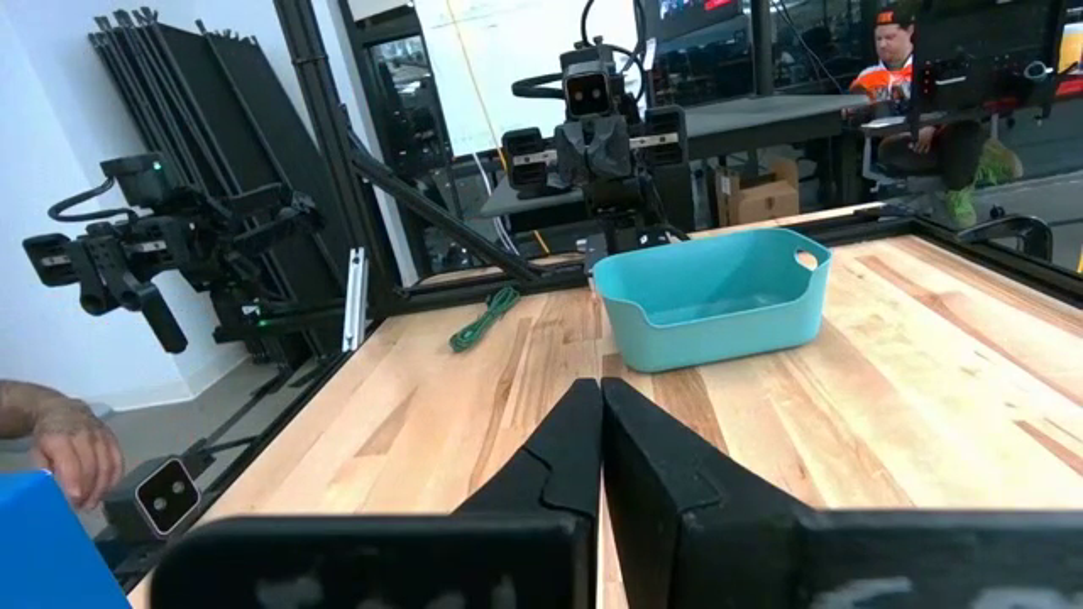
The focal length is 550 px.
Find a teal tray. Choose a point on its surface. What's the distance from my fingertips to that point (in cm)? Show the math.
Where the fingertips would meet: pixel (606, 396), depth ≈ 10.9 cm
Teal tray: pixel (713, 298), depth ≈ 59.6 cm
Ahead = object depth − fingertip depth = 59.6 − 10.9 = 48.7 cm
Right of the fingertips ≈ 16.3 cm
Down from the fingertips ≈ -2.4 cm
Distance = √(ahead² + right² + down²) = √(48.7² + 16.3² + (-2.4)²) = 51.4 cm
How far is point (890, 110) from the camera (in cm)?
213.6
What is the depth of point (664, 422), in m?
0.083
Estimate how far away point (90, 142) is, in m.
2.355
